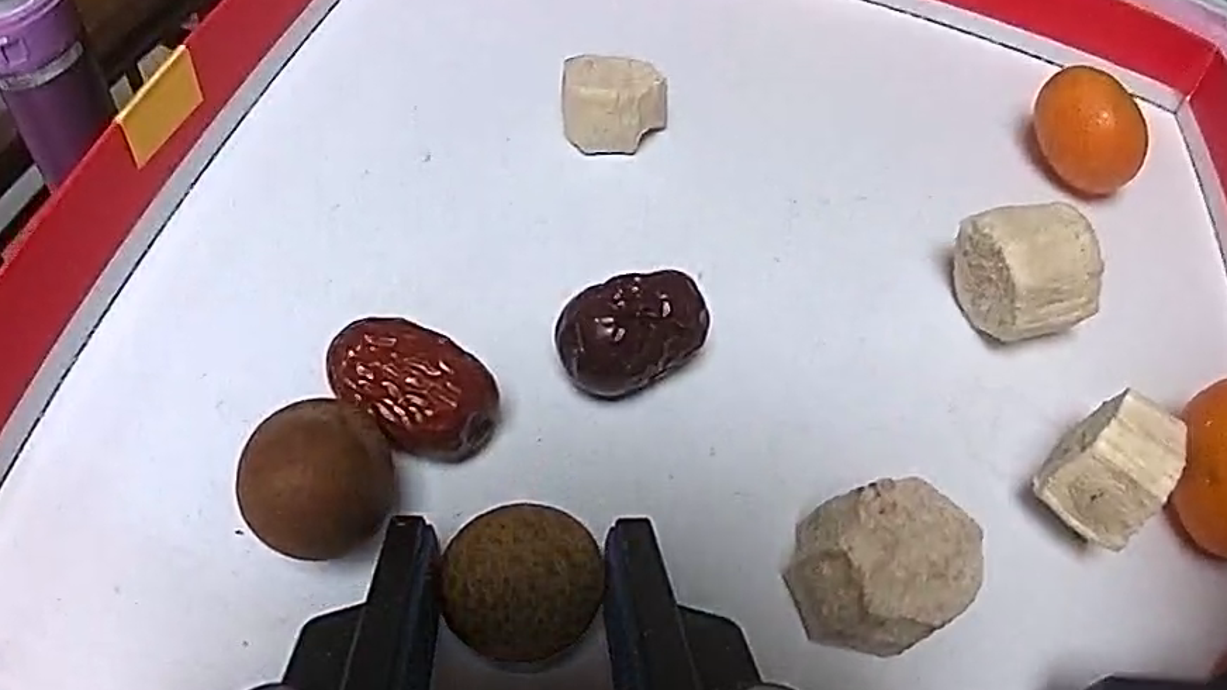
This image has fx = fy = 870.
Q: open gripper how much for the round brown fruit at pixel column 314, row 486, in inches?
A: about 0.9 inches
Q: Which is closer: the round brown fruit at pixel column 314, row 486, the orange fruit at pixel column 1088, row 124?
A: the round brown fruit
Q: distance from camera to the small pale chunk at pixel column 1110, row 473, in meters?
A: about 0.117 meters
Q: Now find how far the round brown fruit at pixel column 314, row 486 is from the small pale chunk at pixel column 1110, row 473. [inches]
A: about 4.9 inches
